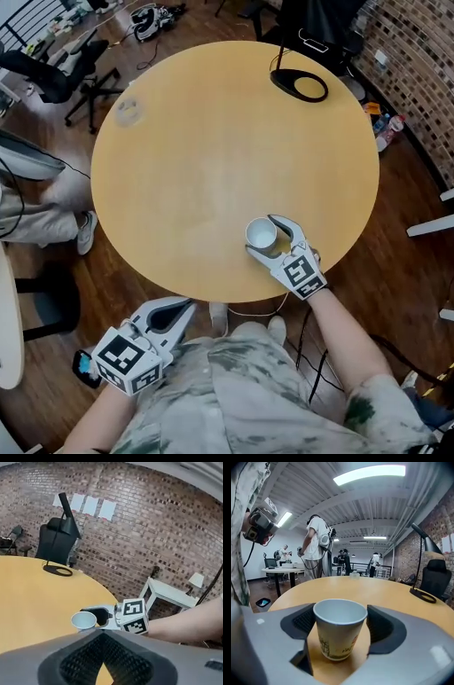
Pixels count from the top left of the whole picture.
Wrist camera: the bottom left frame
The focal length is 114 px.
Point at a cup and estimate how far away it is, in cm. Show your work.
Location: (83, 620)
Edge pixels: (71, 620), (96, 620)
Size in pixels = 96 - 71 = 25 px
Physical size ≈ 7.9 cm
Distance from the camera = focal length · physical size / size in pixels = 114 · 7.9 / 25 = 36.0 cm
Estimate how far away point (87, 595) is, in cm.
63.6
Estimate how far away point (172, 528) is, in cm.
141.0
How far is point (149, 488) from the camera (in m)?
1.345
